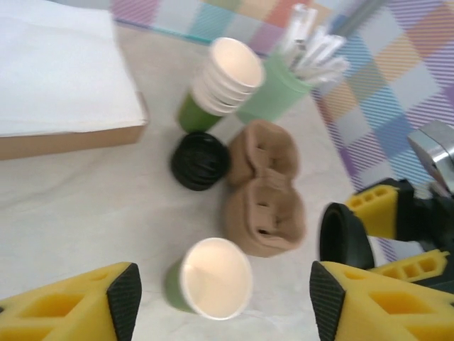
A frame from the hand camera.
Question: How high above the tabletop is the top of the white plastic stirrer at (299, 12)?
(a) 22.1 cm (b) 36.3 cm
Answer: a

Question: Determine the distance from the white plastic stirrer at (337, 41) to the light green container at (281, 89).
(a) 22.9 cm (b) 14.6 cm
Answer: b

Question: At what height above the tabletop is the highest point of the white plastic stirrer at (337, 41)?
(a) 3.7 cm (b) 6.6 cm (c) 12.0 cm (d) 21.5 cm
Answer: d

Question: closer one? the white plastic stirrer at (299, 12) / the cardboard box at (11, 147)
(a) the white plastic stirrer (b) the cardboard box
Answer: b

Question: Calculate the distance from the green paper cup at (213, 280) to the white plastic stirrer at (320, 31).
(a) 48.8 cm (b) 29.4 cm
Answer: a

